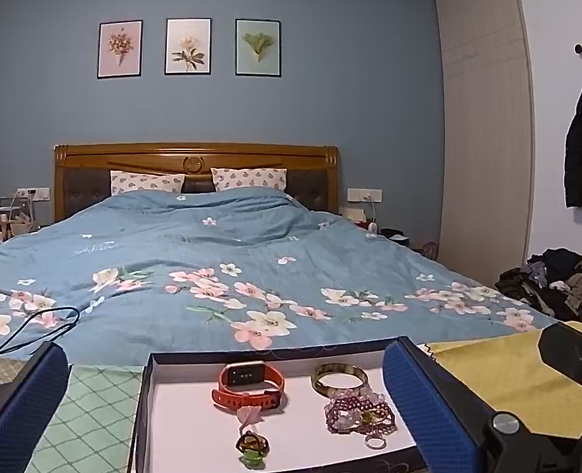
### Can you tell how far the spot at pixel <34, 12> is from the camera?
1.946 metres

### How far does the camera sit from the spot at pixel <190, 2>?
2.180 metres

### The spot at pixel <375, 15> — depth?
2.443 metres

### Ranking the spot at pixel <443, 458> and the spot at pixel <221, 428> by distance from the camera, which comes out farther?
the spot at pixel <221, 428>

